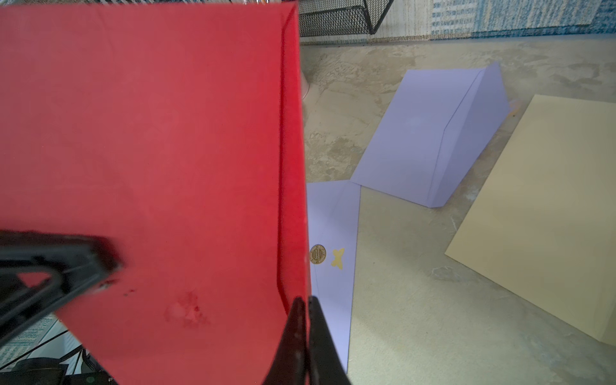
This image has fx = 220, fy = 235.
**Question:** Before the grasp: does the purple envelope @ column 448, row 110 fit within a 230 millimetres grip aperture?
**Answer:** Yes.

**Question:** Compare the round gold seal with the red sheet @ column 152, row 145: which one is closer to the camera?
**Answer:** The red sheet.

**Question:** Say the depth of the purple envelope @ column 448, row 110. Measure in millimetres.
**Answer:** Approx. 312 millimetres.

